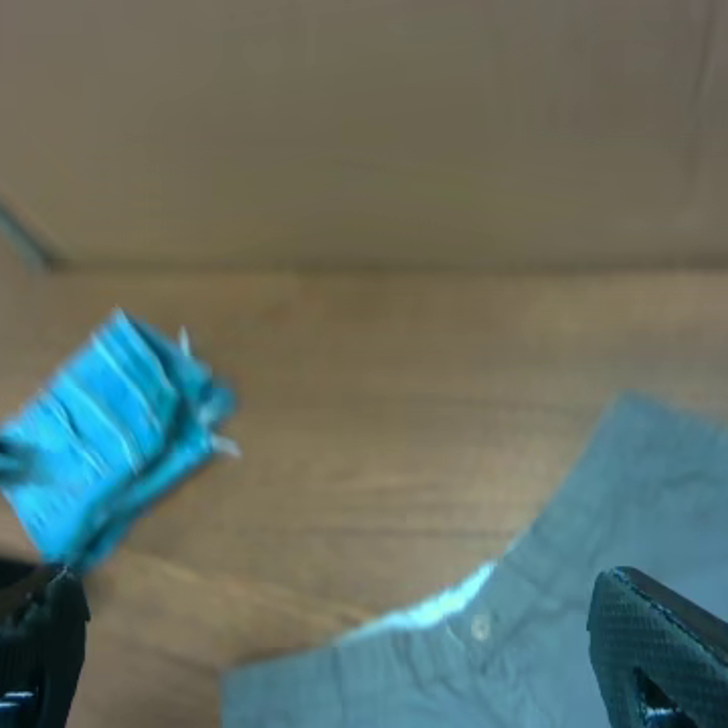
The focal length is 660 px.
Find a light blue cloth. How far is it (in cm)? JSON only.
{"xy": [114, 433], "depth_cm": 67.4}
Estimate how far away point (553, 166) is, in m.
0.559
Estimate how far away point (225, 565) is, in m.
0.594
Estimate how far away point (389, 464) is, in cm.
59.7
